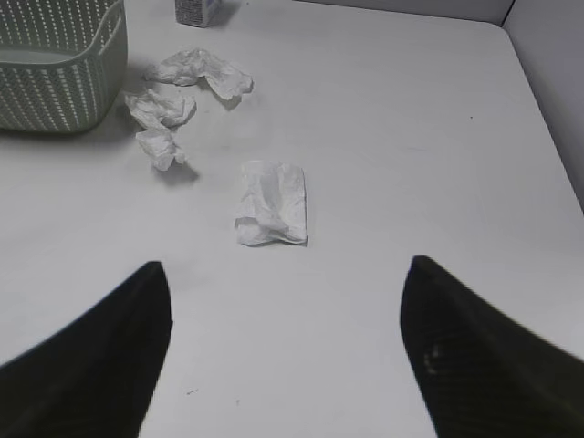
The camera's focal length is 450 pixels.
Operator: Depth of the point at <276, 68> from the viewer, in cm? A rough figure will do. Leave out the unit.
Robot: 52
Operator: in the picture how much farther away the point at <474, 56> is than the point at <557, 175>
Report lengths in cm. A rough figure will do. Leave out the unit.
Robot: 12
Operator: How far into the scene is the point at <561, 35>, counting from the camera, in cm? A rough figure will do. Leave out the unit.
Robot: 50
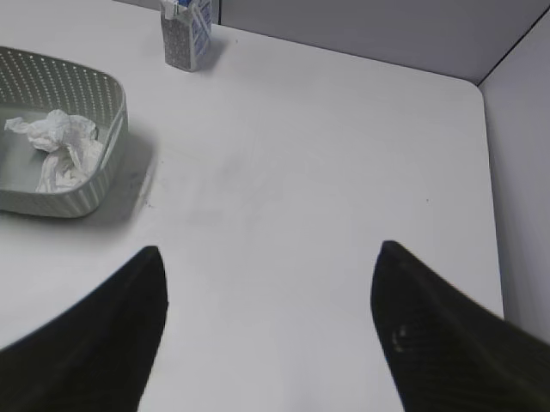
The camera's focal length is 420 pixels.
Operator: Depth of the point at <319, 131> from the viewer, in cm? A rough figure will do. Leave out the unit.
Robot: 53
Operator: How far into the scene is the point at <535, 292>, counting from the camera, in cm? A rough figure will do. Leave out the unit.
Robot: 45
